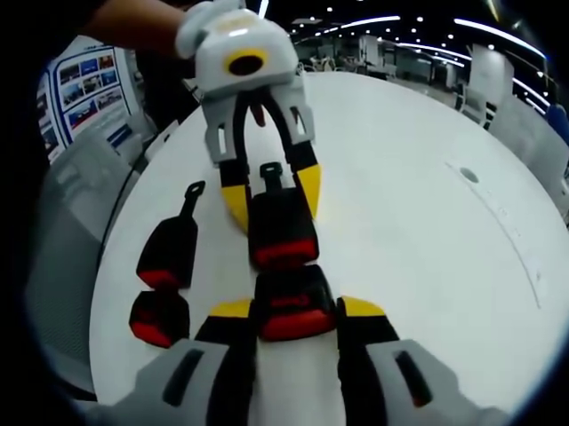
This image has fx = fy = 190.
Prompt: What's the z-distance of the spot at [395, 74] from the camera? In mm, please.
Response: About 3637 mm from the camera.

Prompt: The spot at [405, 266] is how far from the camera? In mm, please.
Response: I'd say 131 mm.

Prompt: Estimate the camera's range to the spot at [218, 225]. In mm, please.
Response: The camera is 184 mm from the spot at [218, 225].

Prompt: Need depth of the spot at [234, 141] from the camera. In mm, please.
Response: I'd estimate 142 mm.

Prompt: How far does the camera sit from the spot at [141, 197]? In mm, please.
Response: It's roughly 249 mm from the lens.

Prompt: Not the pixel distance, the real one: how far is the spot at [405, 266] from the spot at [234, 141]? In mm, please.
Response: It comes to 177 mm.

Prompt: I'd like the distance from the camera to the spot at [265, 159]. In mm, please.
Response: It's 261 mm away.

